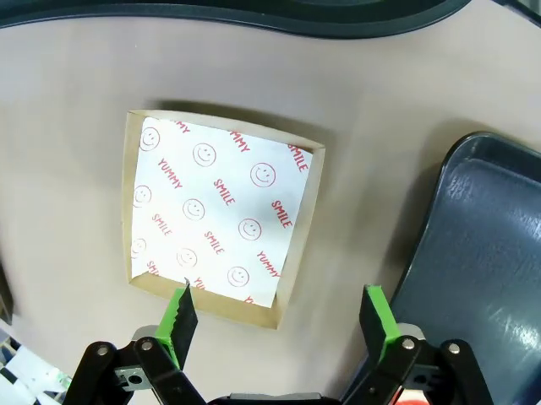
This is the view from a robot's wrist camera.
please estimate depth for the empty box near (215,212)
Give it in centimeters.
about 21.9 cm

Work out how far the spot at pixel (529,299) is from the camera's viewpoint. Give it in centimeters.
about 20.2 cm

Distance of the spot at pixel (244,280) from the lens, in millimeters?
about 233 mm

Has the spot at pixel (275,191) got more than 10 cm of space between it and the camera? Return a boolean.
true

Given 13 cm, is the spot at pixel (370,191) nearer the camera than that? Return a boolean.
false

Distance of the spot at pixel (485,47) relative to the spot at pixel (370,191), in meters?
about 0.133 m

